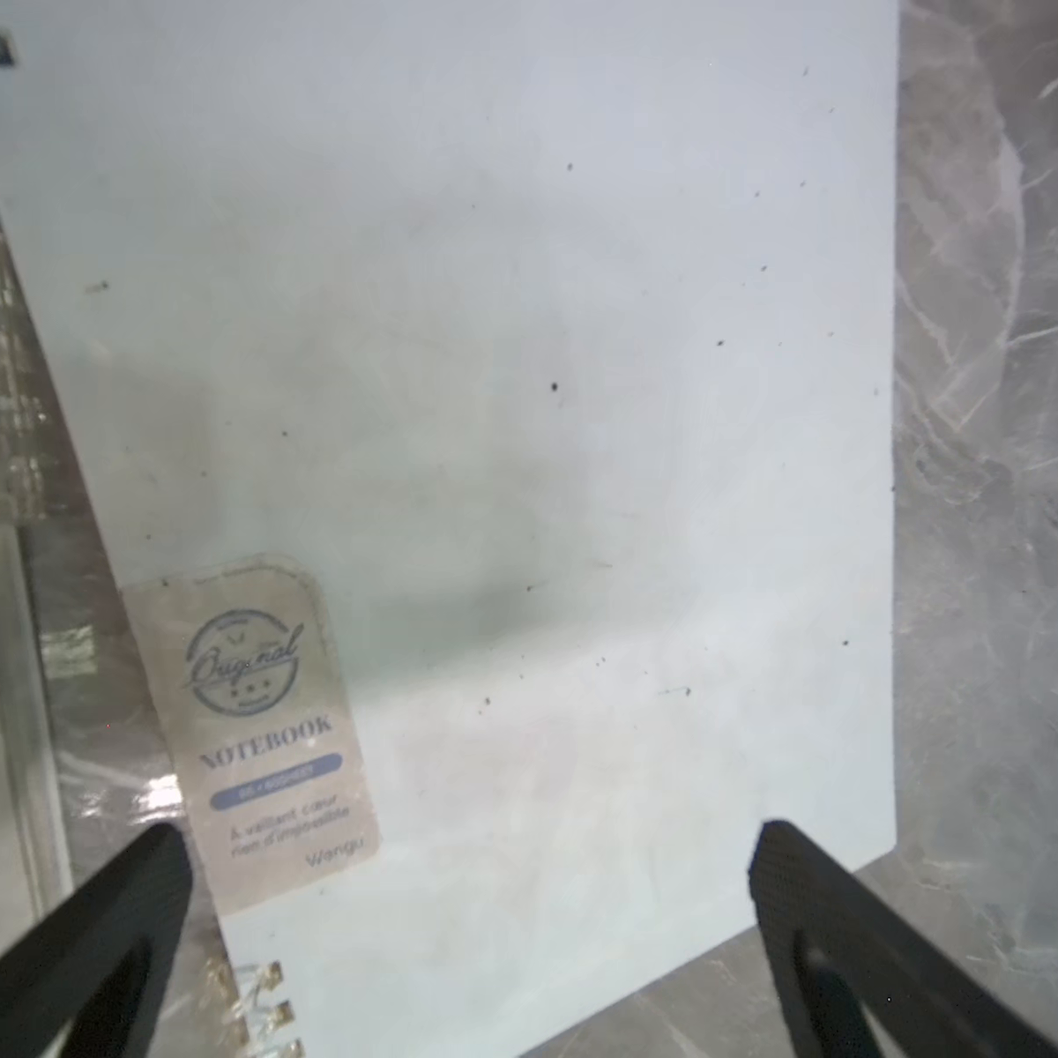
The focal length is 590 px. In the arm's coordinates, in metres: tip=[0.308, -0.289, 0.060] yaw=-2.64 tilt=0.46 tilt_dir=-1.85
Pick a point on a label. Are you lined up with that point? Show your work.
Label: pixel (231, 629)
Where the gripper would land: (414, 731)
Offset right in the picture: about -0.037 m
Offset up in the picture: about 0.026 m
Picture right, in the arm's axes = (cos(yaw), sin(yaw)) = (cos(-2.64), sin(-2.64)) = (-0.877, -0.481)
Picture up, in the arm's axes = (-sin(yaw), cos(yaw)) = (0.481, -0.877)
Move = offset right * picture right + offset up * picture up = -0.037 * (-0.877, -0.481) + 0.026 * (0.481, -0.877) = (0.045, -0.005) m
Target = tip + move = (0.308, -0.289) + (0.045, -0.005) = (0.353, -0.294) m
Length of the move = sqrt(0.045^2 + (-0.005)^2) = 0.045 m
Lined up (within 0.02 m)? 0.045 >= 0.02, so no
